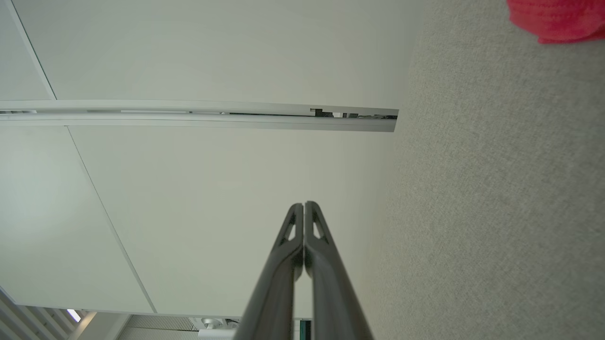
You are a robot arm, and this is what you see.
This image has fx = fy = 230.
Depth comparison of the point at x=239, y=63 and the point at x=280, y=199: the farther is the point at x=280, y=199.
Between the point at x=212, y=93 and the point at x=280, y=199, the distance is 29 centimetres.
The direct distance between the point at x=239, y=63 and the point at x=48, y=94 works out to 44 centimetres.
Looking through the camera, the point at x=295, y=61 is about 45 centimetres away.
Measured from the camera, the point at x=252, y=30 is 43 centimetres away.
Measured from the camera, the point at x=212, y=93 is 49 centimetres away.
